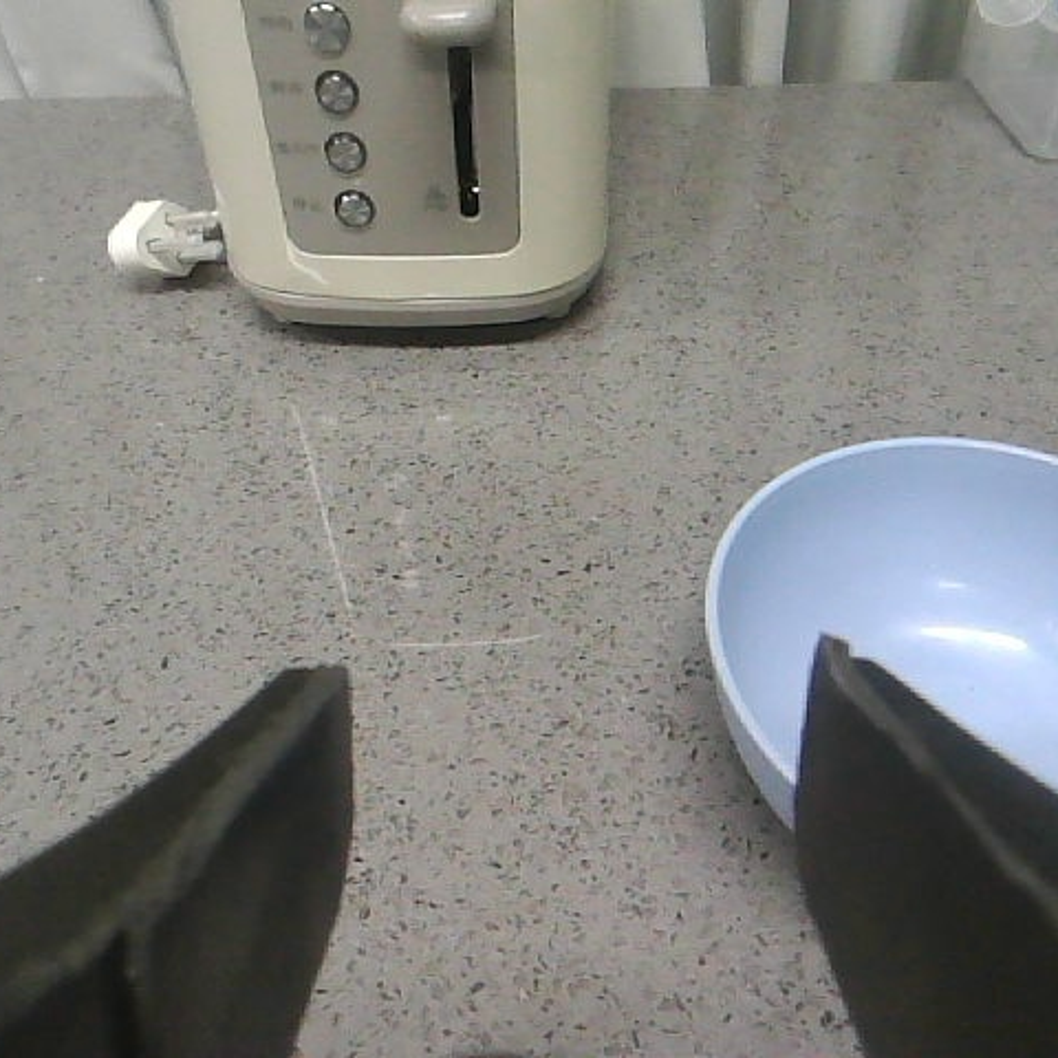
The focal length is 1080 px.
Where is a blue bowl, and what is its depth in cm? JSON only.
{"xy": [1010, 620], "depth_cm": 30.2}
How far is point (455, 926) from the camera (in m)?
0.253
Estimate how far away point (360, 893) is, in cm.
25.9
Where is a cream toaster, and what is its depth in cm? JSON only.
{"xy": [417, 153], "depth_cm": 36.3}
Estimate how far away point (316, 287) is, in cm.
40.0
